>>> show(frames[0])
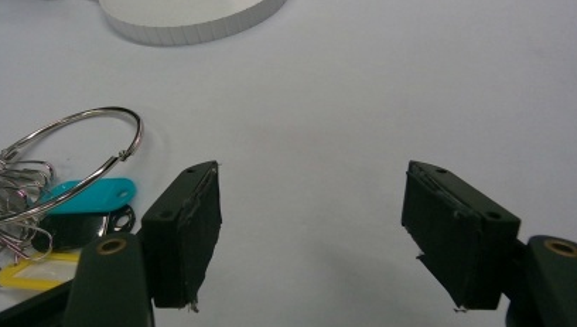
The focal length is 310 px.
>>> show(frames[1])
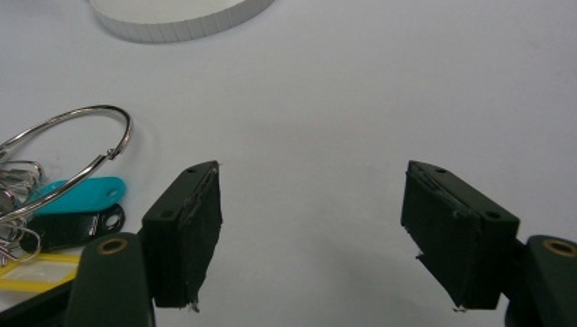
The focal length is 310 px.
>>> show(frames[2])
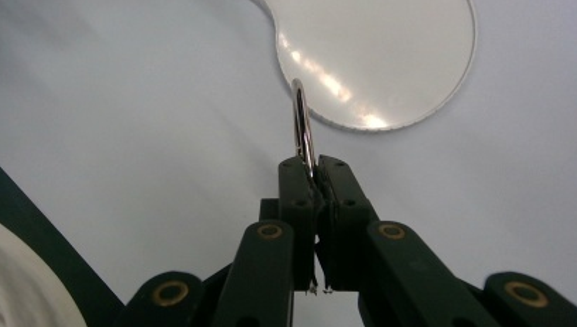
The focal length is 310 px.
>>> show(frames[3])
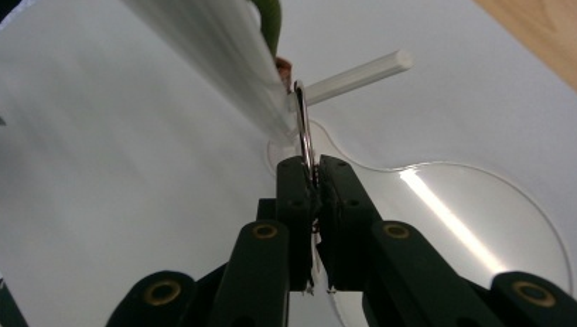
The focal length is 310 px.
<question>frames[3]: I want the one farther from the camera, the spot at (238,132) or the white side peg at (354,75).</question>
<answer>the spot at (238,132)</answer>
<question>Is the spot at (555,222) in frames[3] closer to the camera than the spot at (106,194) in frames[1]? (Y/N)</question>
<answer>N</answer>
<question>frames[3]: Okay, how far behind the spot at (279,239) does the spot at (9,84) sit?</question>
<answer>about 26 cm</answer>
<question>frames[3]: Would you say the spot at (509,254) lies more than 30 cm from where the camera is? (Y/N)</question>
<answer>N</answer>
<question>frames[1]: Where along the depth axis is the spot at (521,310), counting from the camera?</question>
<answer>about 6 cm</answer>
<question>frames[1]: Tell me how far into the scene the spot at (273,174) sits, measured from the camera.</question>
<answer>about 16 cm</answer>
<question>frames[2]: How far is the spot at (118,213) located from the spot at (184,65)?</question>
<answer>about 15 cm</answer>
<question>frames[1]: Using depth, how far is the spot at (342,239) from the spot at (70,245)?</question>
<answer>about 13 cm</answer>
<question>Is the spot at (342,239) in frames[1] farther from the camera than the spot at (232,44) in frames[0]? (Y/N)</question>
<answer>N</answer>
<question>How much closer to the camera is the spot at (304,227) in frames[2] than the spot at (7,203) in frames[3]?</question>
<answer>23 cm</answer>
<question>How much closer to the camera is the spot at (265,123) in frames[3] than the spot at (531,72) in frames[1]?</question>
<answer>8 cm</answer>
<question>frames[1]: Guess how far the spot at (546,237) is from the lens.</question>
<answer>about 7 cm</answer>
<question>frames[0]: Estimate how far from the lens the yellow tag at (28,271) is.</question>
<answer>about 13 cm</answer>
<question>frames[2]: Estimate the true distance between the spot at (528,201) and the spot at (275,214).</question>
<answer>about 27 cm</answer>
